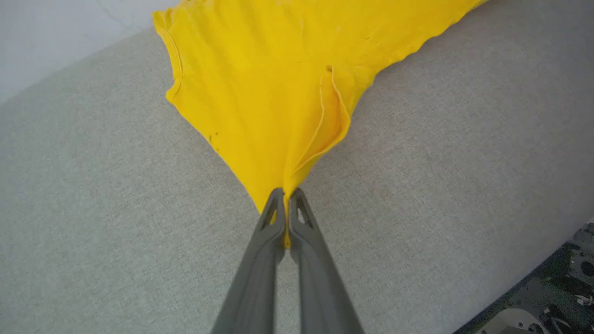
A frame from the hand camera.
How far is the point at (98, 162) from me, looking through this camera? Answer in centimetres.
22.9
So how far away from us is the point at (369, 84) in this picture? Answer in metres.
0.218
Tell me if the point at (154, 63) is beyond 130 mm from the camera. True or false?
True
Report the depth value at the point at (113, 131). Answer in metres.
0.243
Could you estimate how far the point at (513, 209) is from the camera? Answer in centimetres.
19.9
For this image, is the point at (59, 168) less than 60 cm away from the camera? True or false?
True
